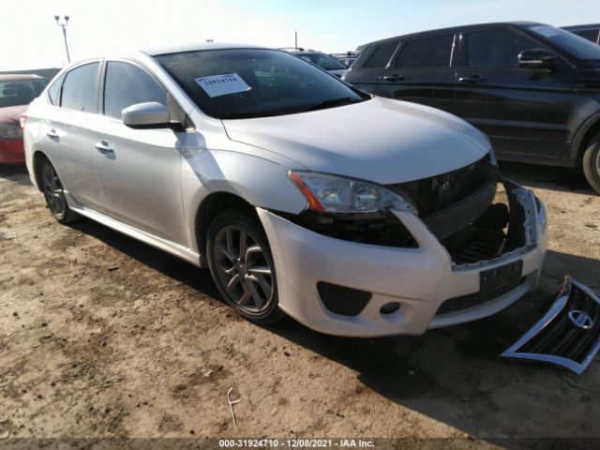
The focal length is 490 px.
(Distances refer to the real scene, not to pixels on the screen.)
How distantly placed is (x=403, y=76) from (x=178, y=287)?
410 cm

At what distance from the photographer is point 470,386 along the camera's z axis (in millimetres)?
2314

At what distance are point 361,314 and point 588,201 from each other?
3461 millimetres

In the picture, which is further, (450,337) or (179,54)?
(179,54)

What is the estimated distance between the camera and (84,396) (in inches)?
95.7

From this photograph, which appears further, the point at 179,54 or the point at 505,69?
the point at 505,69

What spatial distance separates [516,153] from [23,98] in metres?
8.04

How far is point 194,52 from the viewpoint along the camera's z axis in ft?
11.3

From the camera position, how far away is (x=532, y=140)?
16.6 ft

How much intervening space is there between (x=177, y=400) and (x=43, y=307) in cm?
154

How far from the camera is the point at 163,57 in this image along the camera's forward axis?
332 centimetres

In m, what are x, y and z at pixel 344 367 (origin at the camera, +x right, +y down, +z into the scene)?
(0.23, 0.73, 2.52)

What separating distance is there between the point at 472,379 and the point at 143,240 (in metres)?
2.36

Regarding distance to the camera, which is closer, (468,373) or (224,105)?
(468,373)

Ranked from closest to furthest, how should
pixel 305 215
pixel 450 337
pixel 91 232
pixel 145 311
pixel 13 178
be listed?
pixel 305 215
pixel 450 337
pixel 145 311
pixel 91 232
pixel 13 178

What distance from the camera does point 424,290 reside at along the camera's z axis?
220cm

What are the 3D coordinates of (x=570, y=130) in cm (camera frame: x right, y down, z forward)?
(264, -92, 477)

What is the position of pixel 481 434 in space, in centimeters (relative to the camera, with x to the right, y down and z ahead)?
(76, 87, 204)

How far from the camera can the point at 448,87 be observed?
5.67m

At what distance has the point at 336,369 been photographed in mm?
2504

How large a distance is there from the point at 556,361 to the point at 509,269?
477 millimetres

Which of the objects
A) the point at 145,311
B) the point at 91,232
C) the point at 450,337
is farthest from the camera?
the point at 91,232

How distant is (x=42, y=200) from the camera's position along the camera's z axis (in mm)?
6023
